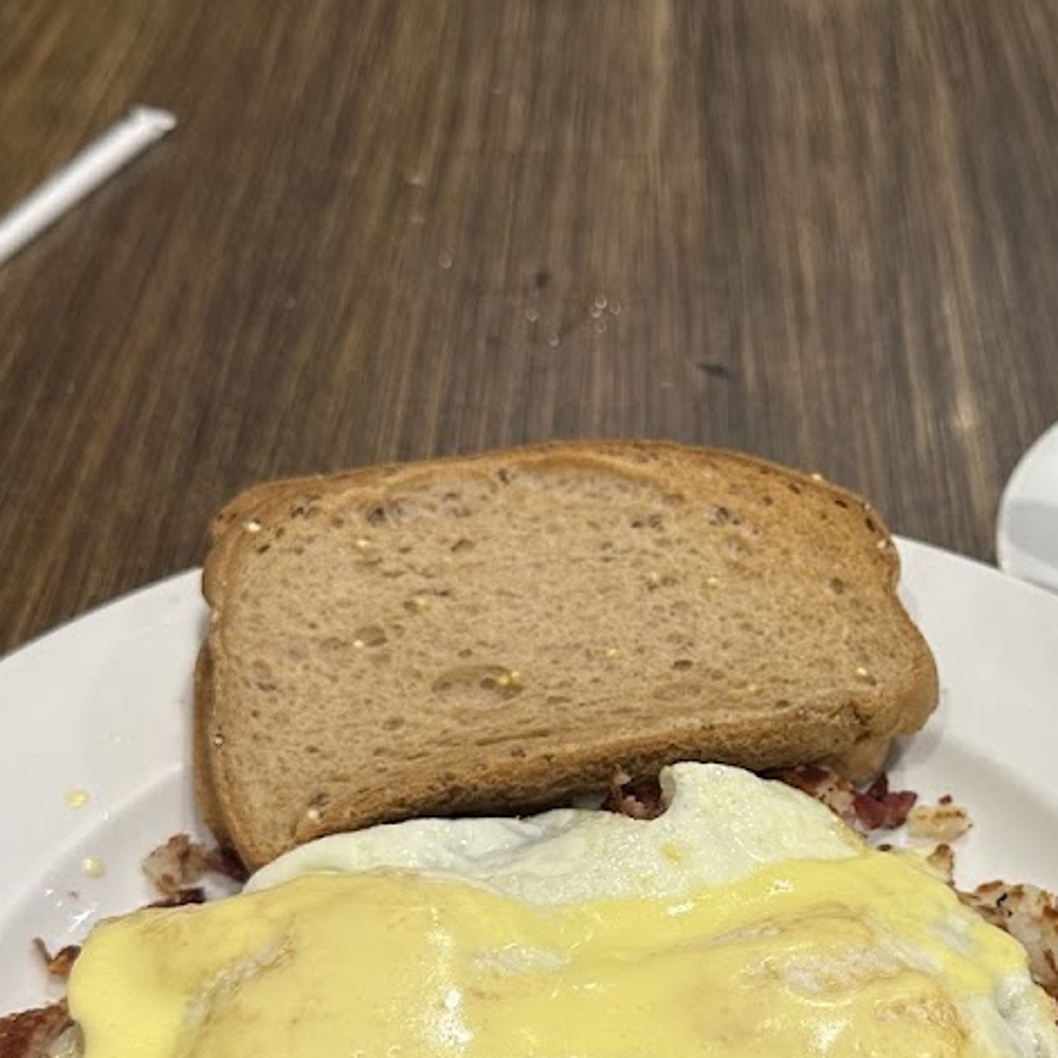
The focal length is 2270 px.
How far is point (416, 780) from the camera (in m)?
0.405
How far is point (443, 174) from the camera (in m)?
0.586
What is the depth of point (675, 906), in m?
0.359
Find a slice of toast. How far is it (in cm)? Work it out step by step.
Location: (540, 634)
Edges: (201, 672), (895, 596)
Size in the image = √((895 − 201)² + (672 − 596)²) = 698 px
Actual size ≈ 13.1 cm
Depth = focal length × actual size / size in the image = 2270 × 13.1 / 698 = 42.6 cm
